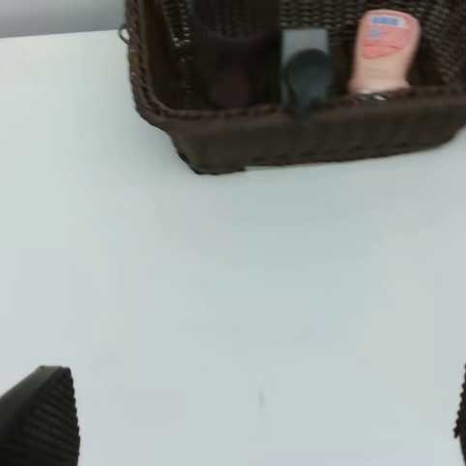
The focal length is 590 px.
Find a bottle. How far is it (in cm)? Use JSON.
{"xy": [388, 33], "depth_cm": 49.4}
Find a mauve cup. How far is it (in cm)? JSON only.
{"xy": [244, 55], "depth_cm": 44.6}
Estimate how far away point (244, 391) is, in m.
0.41
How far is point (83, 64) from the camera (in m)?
0.53
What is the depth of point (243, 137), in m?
0.42
